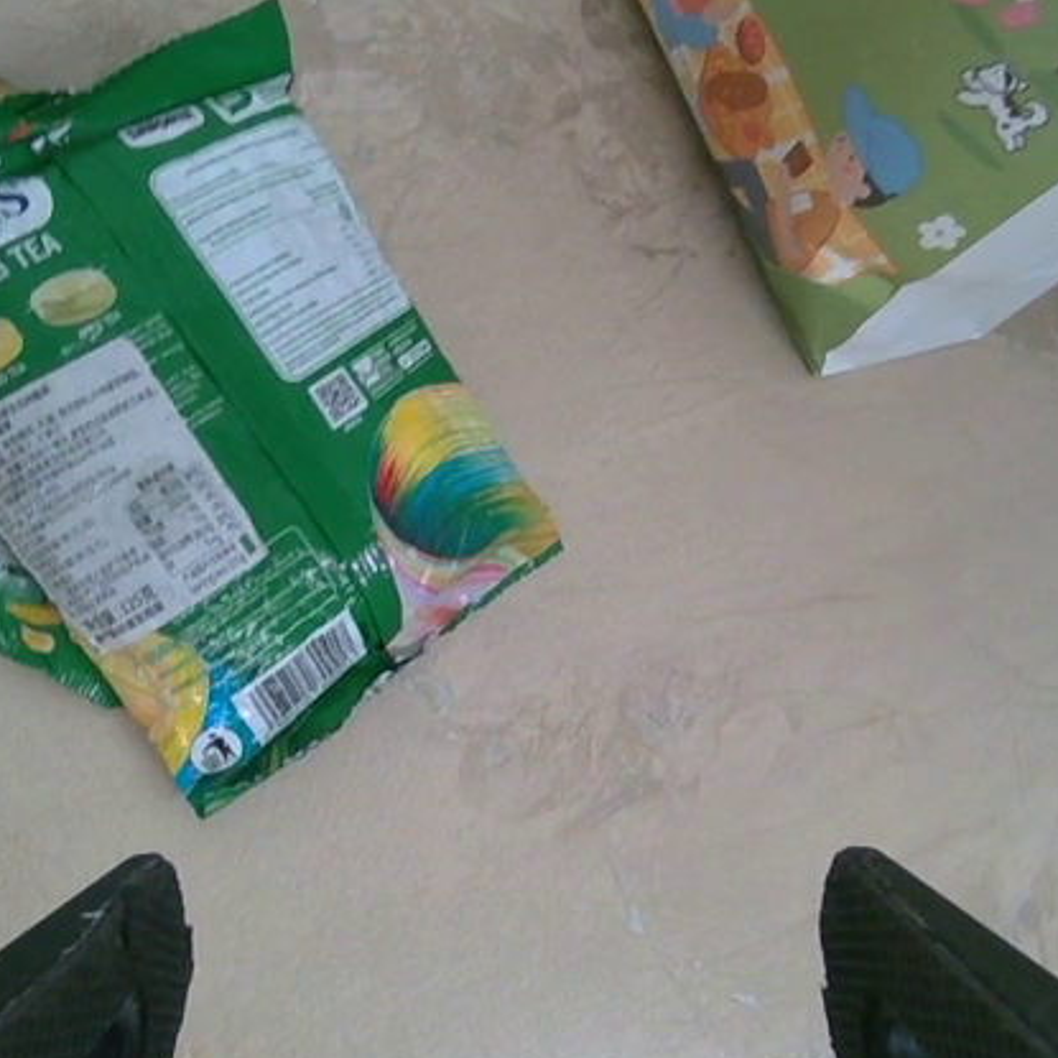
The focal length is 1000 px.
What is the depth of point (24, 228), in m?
0.217
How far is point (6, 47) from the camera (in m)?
0.277
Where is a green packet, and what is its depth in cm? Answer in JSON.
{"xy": [123, 294], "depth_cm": 22.5}
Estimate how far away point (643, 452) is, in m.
0.335
